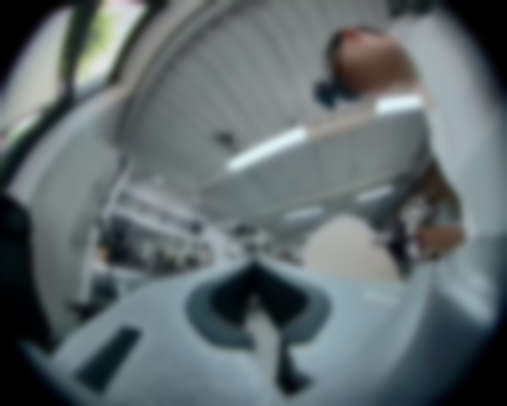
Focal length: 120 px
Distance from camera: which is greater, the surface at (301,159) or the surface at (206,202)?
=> surface at (206,202)
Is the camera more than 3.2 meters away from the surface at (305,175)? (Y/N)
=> N
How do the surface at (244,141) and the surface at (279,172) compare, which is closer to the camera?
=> surface at (244,141)
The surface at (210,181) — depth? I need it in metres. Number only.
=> 2.45
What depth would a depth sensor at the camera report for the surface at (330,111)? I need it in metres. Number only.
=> 1.32
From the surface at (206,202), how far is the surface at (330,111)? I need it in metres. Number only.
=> 3.14
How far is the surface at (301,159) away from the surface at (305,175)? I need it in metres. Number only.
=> 0.50
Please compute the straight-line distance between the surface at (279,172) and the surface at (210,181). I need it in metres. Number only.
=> 1.50
